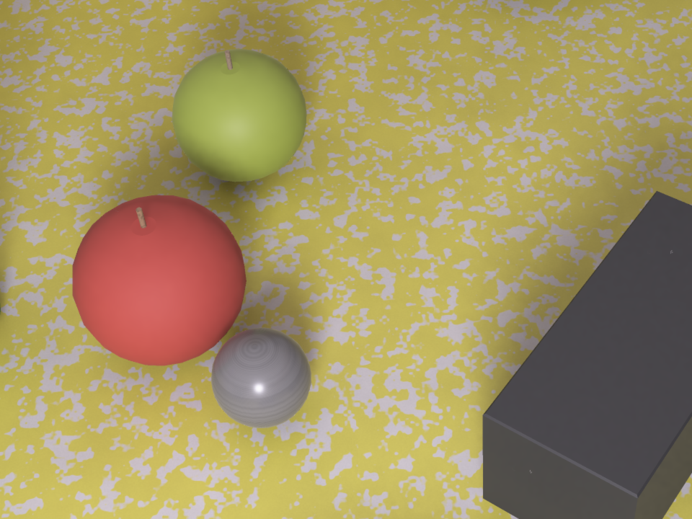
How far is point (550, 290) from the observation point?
0.591m

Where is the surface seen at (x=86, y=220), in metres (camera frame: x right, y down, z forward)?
(-0.132, -0.020, 0.647)

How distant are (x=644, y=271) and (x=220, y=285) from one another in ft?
0.579

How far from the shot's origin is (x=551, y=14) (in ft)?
2.377

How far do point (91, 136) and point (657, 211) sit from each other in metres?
0.312

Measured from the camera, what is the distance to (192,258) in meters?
0.537

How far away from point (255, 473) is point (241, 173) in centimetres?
16.1

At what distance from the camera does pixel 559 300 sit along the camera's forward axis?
0.587 metres

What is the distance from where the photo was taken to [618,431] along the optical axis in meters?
0.466

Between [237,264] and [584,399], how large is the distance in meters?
0.166

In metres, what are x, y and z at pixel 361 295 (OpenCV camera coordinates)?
(0.007, 0.017, 0.599)

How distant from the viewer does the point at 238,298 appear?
55.9 cm

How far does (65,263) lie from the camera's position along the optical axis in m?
0.628

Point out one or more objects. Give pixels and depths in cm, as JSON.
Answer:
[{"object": "ball", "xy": [261, 378], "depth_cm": 52.4}]

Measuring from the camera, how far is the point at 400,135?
669 millimetres

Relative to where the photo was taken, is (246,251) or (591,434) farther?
(246,251)

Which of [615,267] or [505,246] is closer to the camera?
[615,267]

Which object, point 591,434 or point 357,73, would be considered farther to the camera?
point 357,73
